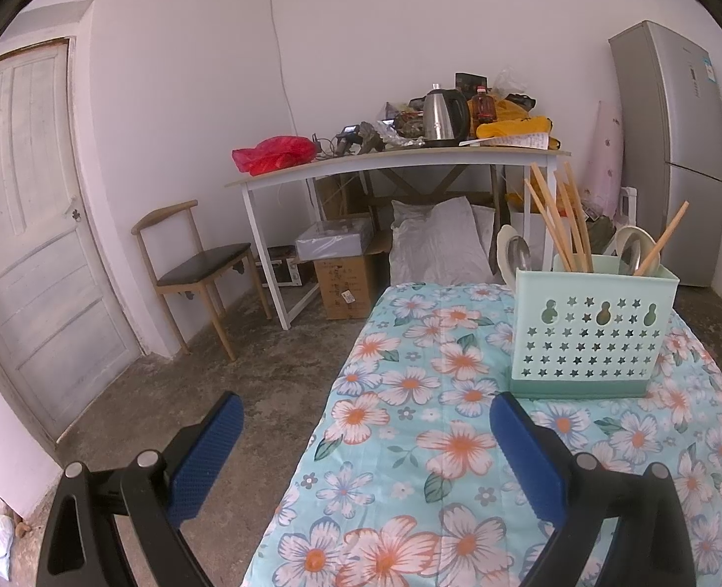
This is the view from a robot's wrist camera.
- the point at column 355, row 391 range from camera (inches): 12.7
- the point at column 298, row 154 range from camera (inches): 42.4
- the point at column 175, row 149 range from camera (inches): 49.4
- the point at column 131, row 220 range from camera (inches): 42.6
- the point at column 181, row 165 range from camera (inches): 51.8
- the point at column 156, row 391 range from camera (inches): 43.3
